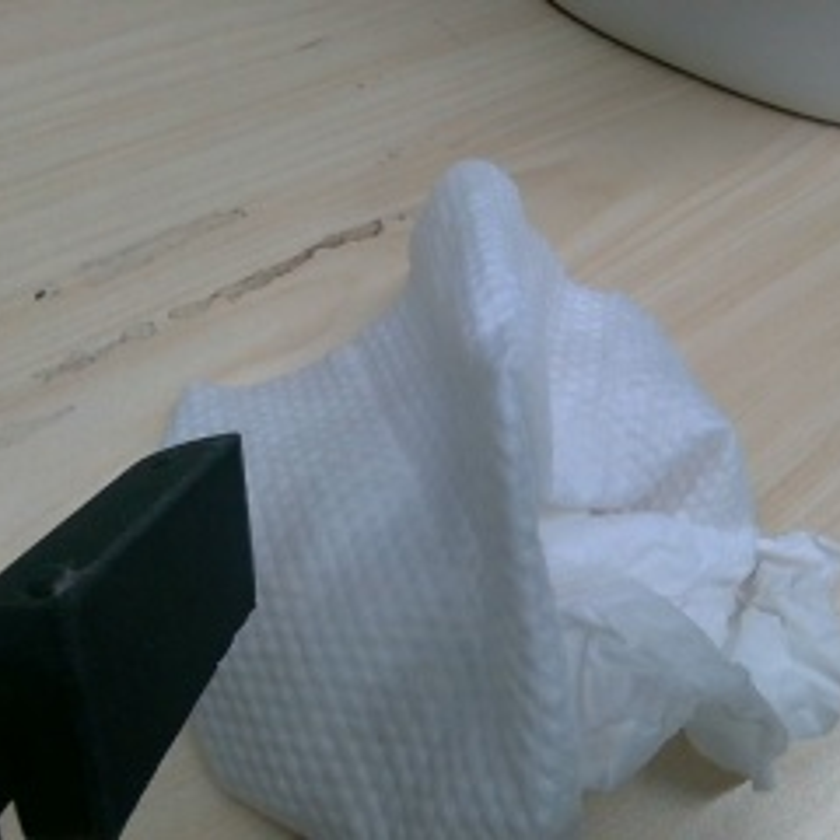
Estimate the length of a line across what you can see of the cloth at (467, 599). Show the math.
Real span ~ 11.5 cm
Endpoints: (235, 796), (705, 398)
Apparent span = sqrt((705 - 235)**2 + (796 - 398)**2) = 616 px
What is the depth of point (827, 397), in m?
0.195
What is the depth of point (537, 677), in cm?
10.5
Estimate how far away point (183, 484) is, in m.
0.079
